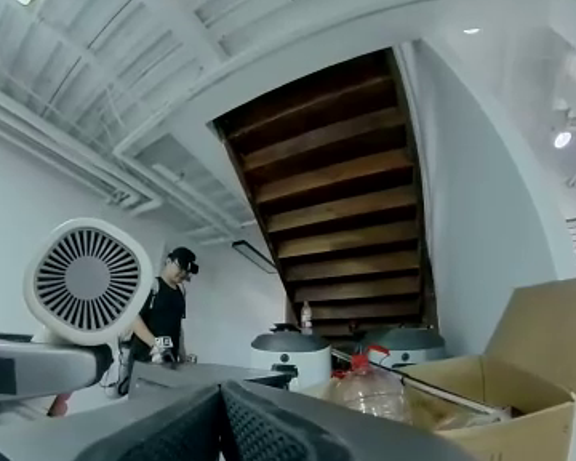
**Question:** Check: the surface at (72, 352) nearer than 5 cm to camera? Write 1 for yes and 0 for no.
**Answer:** 0

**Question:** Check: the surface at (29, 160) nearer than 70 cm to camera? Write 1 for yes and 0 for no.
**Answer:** 0

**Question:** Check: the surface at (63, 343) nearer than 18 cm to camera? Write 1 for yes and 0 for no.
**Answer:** 1

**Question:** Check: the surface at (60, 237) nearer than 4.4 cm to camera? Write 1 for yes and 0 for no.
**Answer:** 0

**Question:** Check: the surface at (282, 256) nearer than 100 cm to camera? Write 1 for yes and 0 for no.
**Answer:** 0

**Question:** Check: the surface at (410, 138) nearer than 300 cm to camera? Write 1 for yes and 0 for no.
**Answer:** 1

